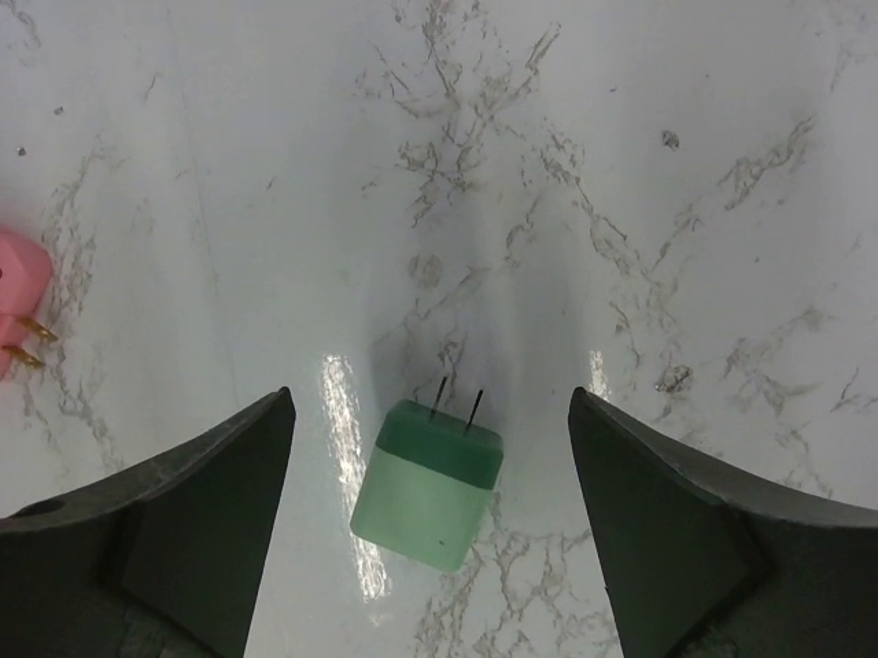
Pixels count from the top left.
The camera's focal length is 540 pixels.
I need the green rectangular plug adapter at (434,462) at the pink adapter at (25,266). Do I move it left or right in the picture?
Left.
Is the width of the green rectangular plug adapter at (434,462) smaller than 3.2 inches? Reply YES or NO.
YES.
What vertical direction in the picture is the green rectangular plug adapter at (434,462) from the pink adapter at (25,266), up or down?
Down.
